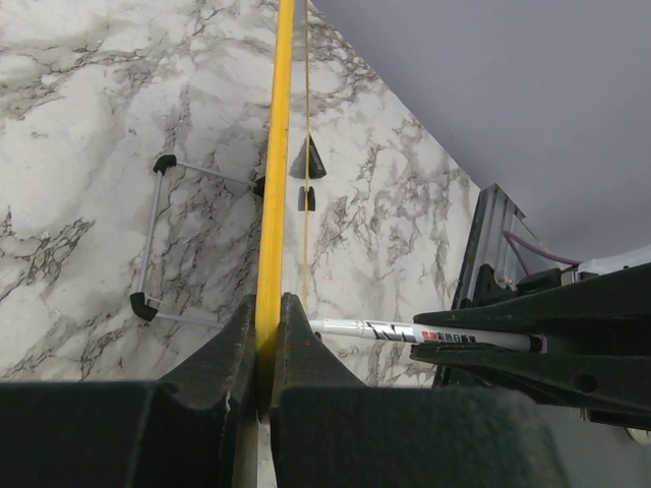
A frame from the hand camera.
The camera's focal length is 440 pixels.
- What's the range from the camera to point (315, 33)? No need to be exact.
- 68 cm
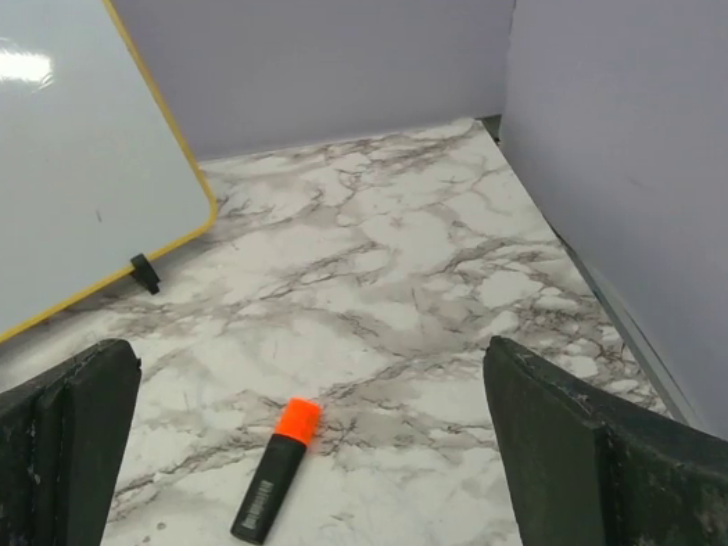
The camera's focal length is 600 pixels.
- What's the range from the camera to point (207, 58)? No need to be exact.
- 64 cm
